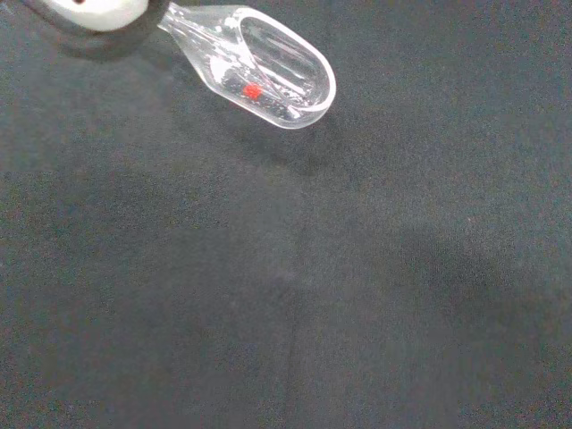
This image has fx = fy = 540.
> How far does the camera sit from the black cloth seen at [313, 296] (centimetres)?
19.3
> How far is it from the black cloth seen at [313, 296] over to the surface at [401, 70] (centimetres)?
12.6
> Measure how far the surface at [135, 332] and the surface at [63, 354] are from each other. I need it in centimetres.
2.2
